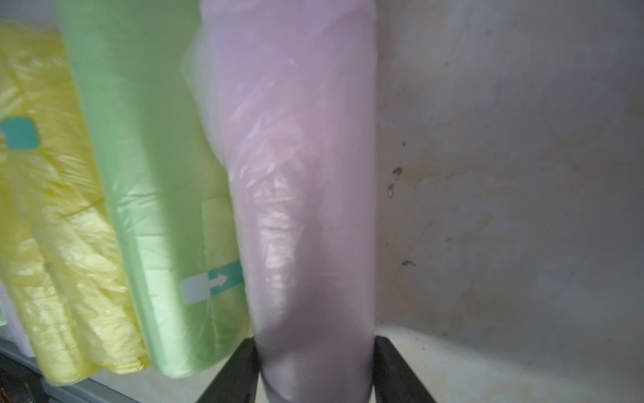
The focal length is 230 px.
I'd like the distance from the camera to the surface at (x=584, y=212).
Estimated at 2.9 inches.
Tell me how far into the scene the surface at (x=570, y=249) sits, measured from the camera.
The surface at (x=570, y=249) sits about 3.0 inches away.
What's the as-the-crow-flies distance from the surface at (x=570, y=249) to the surface at (x=158, y=200)?
~5.3 inches
Estimate, in the real 3D scene, the distance from the surface at (x=286, y=350) to the surface at (x=202, y=164).
roughly 2.4 inches
Depth-wise, how much farther is the surface at (x=418, y=351) than the surface at (x=286, y=350)?
That's about 1.4 inches.
Kindly provide the distance between the surface at (x=418, y=351) and the surface at (x=584, y=212).
Looks like 3.1 inches.
